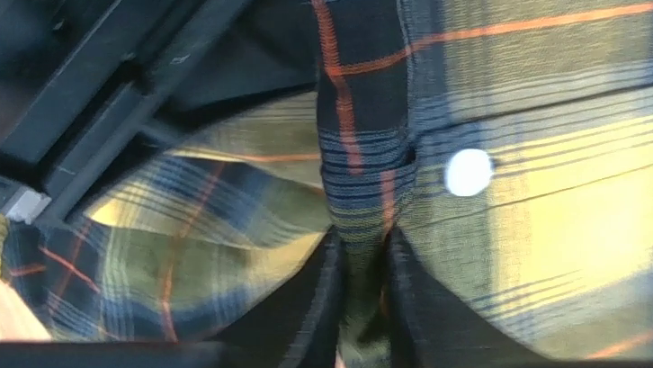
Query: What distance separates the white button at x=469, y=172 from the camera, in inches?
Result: 6.6
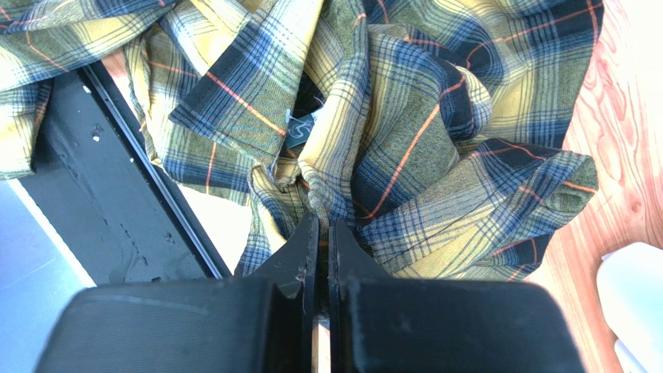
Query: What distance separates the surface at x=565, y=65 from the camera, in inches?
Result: 9.7
